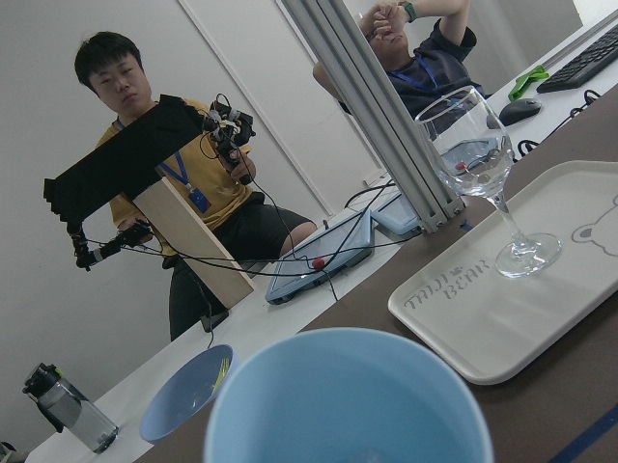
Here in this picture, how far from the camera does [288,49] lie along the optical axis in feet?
7.919

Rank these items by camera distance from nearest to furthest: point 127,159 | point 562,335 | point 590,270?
point 562,335 < point 590,270 < point 127,159

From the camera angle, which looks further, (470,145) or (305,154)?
(305,154)

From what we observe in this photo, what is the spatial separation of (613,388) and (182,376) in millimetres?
708

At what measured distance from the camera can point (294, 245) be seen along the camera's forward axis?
55.10 inches

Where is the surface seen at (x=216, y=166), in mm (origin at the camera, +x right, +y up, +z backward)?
(-353, 258, -1712)

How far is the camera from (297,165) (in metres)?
2.527

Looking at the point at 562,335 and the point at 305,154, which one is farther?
the point at 305,154

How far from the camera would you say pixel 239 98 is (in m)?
2.398

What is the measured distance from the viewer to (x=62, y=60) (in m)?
2.164

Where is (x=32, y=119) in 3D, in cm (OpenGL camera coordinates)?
(-134.5, 55.9, -217.2)

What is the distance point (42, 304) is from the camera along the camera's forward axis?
7.631 ft

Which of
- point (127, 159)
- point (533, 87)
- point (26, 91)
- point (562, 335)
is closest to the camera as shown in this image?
point (562, 335)

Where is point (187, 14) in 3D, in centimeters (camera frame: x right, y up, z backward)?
(-61.2, 110.5, -225.8)

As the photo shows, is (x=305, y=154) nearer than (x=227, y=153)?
No

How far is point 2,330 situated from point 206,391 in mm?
2039

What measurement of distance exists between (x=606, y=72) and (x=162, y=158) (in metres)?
1.082

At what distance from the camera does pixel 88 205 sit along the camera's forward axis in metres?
1.130

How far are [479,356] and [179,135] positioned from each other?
0.947 m

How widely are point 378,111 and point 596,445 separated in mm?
449

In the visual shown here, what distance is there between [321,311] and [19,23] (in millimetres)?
2155

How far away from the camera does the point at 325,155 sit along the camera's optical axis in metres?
2.571

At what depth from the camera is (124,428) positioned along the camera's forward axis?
103.2cm
